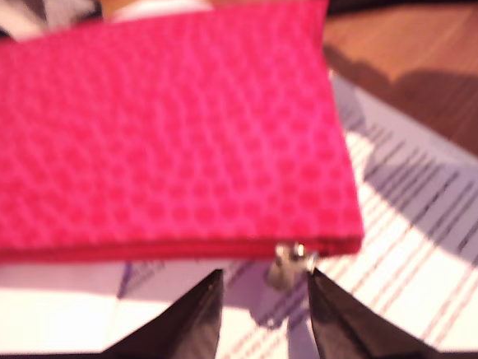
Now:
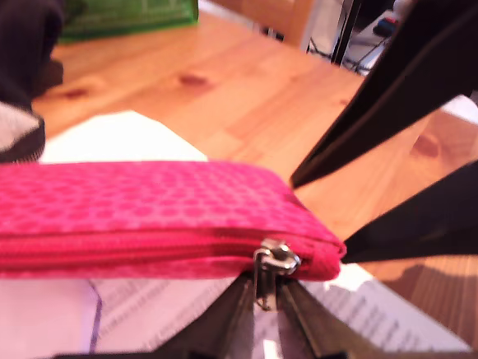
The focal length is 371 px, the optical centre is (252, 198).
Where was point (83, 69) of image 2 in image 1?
out of view
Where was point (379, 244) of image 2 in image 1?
moved
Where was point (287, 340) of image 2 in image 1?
on the gripper
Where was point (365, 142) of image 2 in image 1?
moved
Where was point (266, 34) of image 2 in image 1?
out of view
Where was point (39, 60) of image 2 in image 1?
out of view
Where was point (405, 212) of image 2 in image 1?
moved
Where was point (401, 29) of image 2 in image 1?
moved
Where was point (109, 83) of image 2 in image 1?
out of view
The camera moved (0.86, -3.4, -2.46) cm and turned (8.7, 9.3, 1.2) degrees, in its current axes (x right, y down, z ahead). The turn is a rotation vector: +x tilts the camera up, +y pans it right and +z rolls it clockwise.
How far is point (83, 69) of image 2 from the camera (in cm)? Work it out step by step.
Match in image 1: out of view, so can't triangulate
Depth: about 35.4 cm
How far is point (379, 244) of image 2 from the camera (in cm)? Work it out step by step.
Match in image 1: it moved, so can't triangulate
Depth: about 14.6 cm
